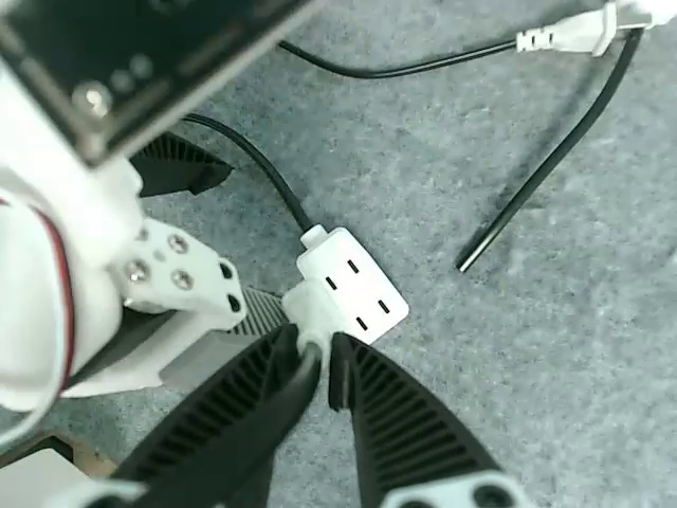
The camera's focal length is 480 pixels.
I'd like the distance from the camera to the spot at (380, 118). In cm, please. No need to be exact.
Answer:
23 cm
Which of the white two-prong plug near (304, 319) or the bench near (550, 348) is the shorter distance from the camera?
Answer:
The white two-prong plug
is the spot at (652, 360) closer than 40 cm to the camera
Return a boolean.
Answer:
True
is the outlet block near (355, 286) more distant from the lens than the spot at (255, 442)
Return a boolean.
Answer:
True
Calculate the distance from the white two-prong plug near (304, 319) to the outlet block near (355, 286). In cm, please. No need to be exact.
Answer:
7 cm
